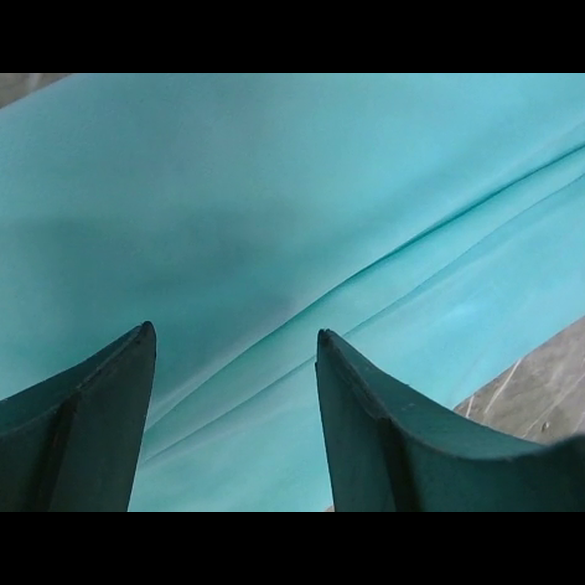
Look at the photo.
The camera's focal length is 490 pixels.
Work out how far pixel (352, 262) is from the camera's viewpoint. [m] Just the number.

0.201

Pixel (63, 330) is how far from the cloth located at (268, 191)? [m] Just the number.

0.084

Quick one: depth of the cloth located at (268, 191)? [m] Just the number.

0.173

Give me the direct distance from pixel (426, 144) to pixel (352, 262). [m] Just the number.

0.057

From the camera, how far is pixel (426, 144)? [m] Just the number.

0.200

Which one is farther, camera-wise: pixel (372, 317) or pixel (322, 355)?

pixel (372, 317)

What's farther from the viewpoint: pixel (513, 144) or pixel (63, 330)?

pixel (513, 144)

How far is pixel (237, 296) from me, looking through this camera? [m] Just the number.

0.176

